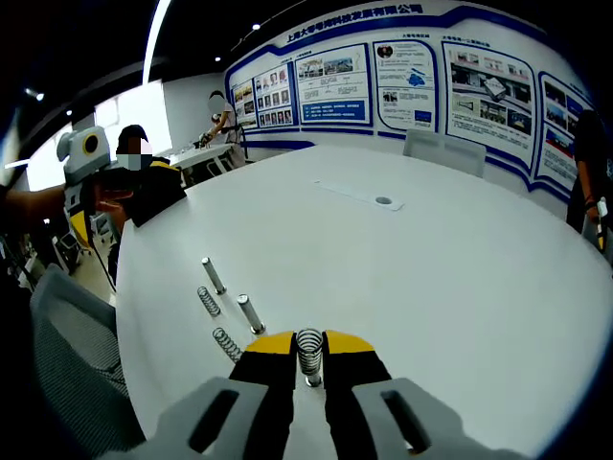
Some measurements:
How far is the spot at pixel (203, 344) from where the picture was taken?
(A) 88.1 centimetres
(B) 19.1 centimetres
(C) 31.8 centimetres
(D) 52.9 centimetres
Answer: (B)
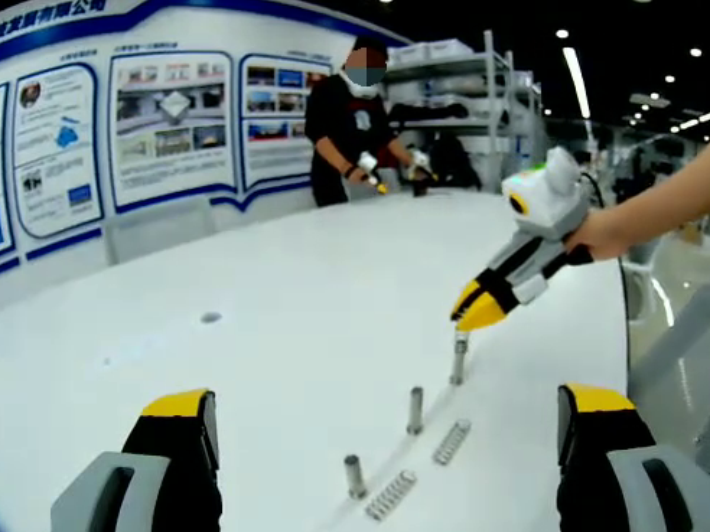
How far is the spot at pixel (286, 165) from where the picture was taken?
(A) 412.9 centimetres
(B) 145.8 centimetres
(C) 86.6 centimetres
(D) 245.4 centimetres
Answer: (D)
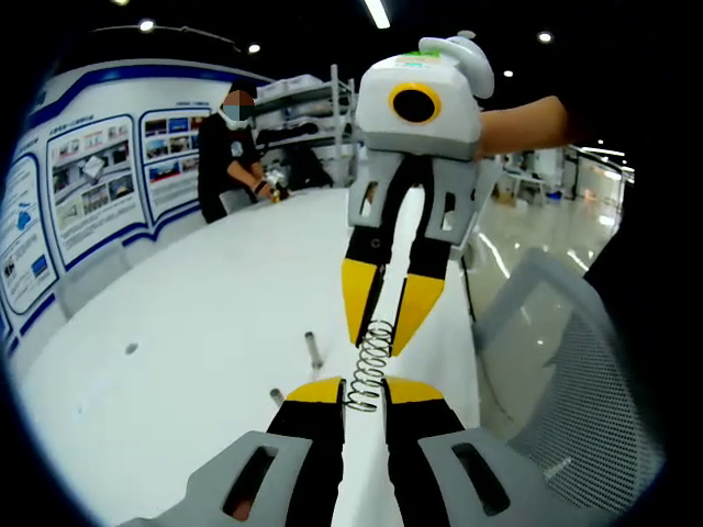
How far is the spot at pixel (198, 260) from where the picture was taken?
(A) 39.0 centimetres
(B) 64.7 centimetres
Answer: (B)
